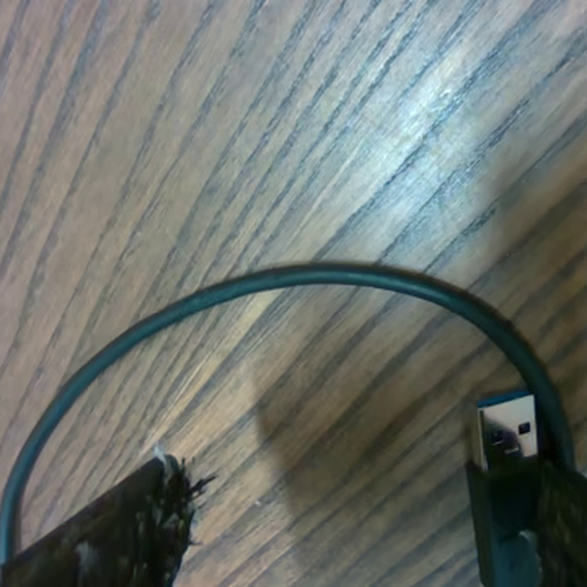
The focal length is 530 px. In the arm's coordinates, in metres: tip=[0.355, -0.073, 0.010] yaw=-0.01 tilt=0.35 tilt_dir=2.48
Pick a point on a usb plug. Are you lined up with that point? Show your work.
Usb plug: pixel (514, 428)
Spot straight below the gripper: (393, 435)
Error right in the picture ≈ 0.024 m
Error up in the picture ≈ 0.006 m
Picture right, in the arm's axes = (cos(yaw), sin(yaw)) = (cos(-0.01), sin(-0.01)) = (1.000, -0.010)
Picture up, in the arm's axes = (-sin(yaw), cos(yaw)) = (0.010, 1.000)
Move = error right · picture right + error up · picture up = 0.024 · (1.000, -0.010) + 0.006 · (0.010, 1.000) = (0.024, 0.006) m
Target = tip + move = (0.355, -0.073) + (0.024, 0.006) = (0.379, -0.067) m
Distance to move = √(0.024² + 0.006²) = 0.025 m
Lined up (within 0.02 m)? 0.025 ≥ 0.02, so no
